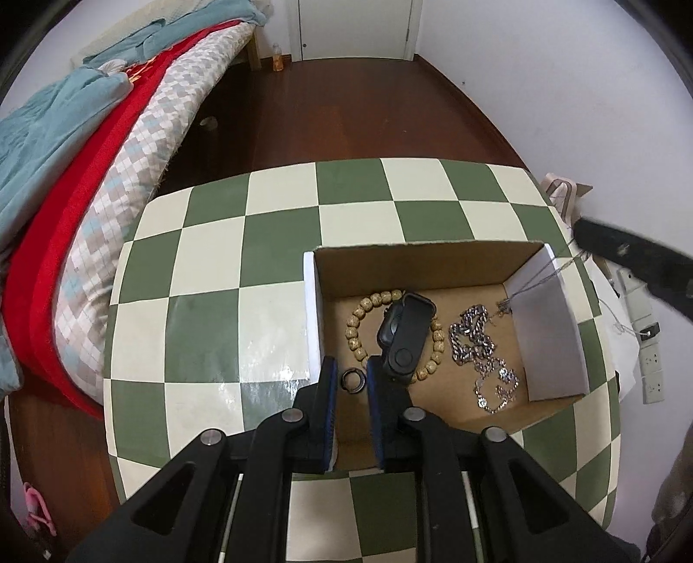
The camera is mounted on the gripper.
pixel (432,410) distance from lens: 7 inches
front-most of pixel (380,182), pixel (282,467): pixel (282,467)
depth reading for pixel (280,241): 9 inches
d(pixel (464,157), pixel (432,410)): 44 inches
